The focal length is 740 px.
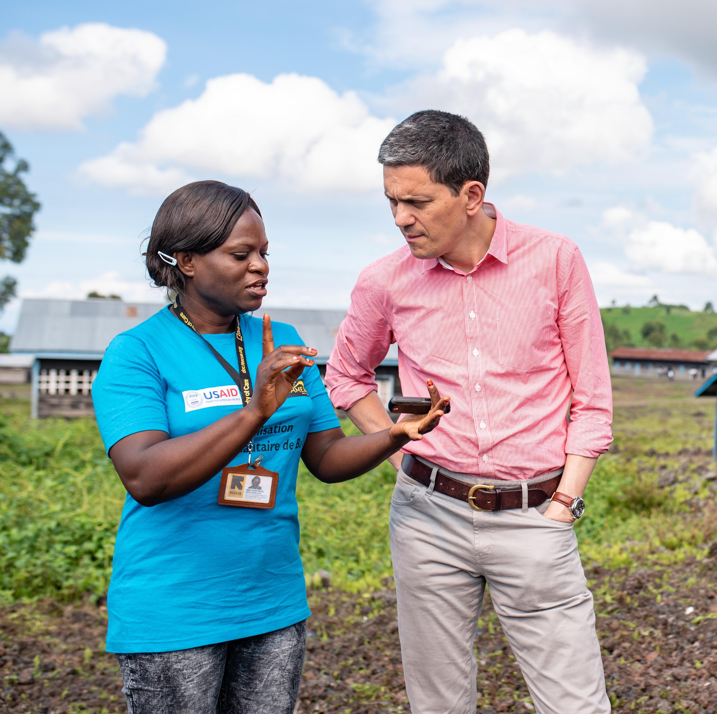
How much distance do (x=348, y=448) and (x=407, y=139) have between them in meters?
1.05

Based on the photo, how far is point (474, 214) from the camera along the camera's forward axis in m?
2.63

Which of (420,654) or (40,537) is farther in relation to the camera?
(40,537)

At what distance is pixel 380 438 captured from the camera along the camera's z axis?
2.32 metres

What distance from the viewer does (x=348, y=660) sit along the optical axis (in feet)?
16.2

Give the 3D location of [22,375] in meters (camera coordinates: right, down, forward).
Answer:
(-20.69, 1.14, 45.44)

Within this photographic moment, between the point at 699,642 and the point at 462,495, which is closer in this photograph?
the point at 462,495

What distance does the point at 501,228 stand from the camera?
2.64m

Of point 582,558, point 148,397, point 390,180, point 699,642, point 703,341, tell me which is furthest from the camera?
point 703,341

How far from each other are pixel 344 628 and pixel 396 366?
17913 mm

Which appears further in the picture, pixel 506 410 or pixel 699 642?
pixel 699 642

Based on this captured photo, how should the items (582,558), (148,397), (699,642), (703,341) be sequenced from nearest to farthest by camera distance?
(148,397) < (699,642) < (582,558) < (703,341)

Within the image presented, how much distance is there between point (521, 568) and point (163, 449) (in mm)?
1318

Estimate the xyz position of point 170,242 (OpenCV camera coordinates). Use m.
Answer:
(-0.57, -0.35, 2.24)

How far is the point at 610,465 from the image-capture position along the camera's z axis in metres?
13.4

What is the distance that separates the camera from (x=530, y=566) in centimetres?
253

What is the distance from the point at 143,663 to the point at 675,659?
3.85 meters

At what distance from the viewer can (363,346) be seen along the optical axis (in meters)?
3.01

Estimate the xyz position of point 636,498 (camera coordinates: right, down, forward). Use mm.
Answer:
(3850, 1959, 10219)

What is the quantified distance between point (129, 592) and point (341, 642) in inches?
138

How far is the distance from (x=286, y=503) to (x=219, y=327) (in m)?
0.59

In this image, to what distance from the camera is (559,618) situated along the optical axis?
250 cm

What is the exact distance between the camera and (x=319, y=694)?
4.43 meters
